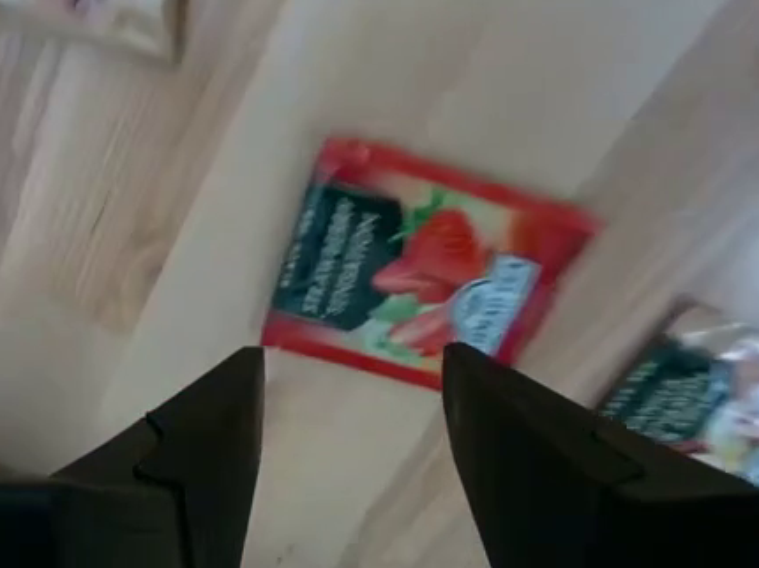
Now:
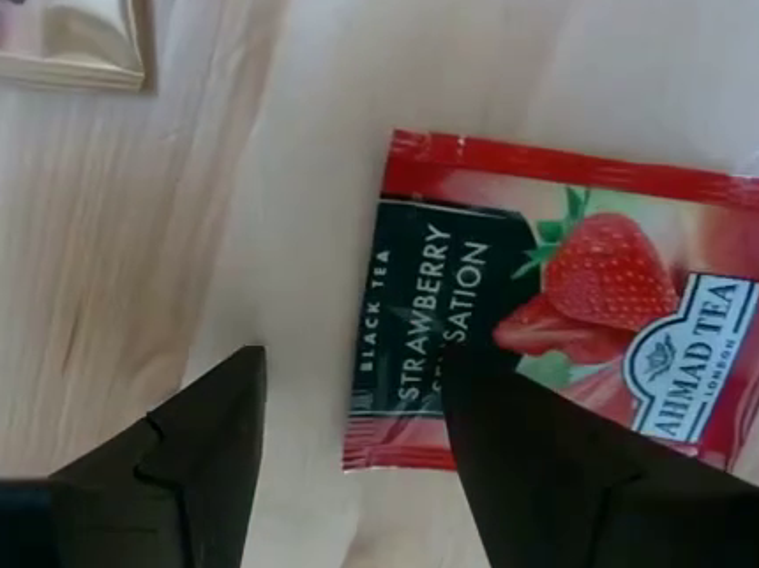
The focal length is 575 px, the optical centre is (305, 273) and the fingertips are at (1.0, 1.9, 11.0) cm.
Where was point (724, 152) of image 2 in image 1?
[546, 181]
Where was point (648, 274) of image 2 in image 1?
[473, 251]
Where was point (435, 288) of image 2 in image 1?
[339, 240]
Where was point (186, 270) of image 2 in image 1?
[180, 192]
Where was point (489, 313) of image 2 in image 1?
[374, 263]
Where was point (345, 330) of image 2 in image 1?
[272, 253]
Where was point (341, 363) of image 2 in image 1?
[266, 275]
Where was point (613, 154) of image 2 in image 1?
[468, 170]
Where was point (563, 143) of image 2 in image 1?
[440, 158]
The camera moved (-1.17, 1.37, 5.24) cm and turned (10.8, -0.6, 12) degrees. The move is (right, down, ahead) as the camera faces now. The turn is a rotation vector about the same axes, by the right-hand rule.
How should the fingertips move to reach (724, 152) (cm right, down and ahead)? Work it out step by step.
In image 1: (546, 181)
Lens distortion: small
Corrected for the turn = (546, 181) rotated by (-10.8, 0.6, -12) degrees = (535, 241)
Disparity in x = 535 - 724 = -189 px
Pixels from centre = 535 - 305 = 230 px
Depth = (focal length * move right - pixels from centre * move ahead) / disparity = (575 * (-1.17) - 230 * 5.24) / (-189) = (-672.75 - 1205.2) / (-189) = -1877.95 / (-189) = 9.9 cm
Right of the camera = (x - centre x) * depth / focal length = (724 - 305) * 9.9 / 575 = 7.2 cm
Down from the camera = (y - centre y) * depth / focal length = (152 - 273) * 9.9 / 575 = -2.1 cm
Offset = (right, down, depth) - fingertips = (7.2, -2.1, 9.9) - (1.0, 1.9, 11.0) = (6.2, -4.0, -1.1) cm
Is that point where the fingertips would close? no
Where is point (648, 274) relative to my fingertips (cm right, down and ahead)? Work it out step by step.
In image 1: (473, 251)
Lens distortion: small
Corrected for the turn = (473, 251) rotated by (-10.8, 0.6, -12) degrees = (483, 324)
Disparity in x = 483 - 648 = -165 px
Pixels from centre = 483 - 305 = 178 px
Depth = (focal length * move right - pixels from centre * move ahead) / disparity = (575 * (-1.17) - 178 * 5.24) / (-165) = (-672.75 - 932.72) / (-165) = -1605.47 / (-165) = 9.7 cm
Right of the camera = (x - centre x) * depth / focal length = (648 - 305) * 9.7 / 575 = 5.8 cm
Down from the camera = (y - centre y) * depth / focal length = (274 - 273) * 9.7 / 575 = 0.0 cm
Offset = (right, down, depth) - fingertips = (5.8, 0.0, 9.7) - (1.0, 1.9, 11.0) = (4.8, -1.9, -1.3) cm
Is that point where the fingertips would close? no
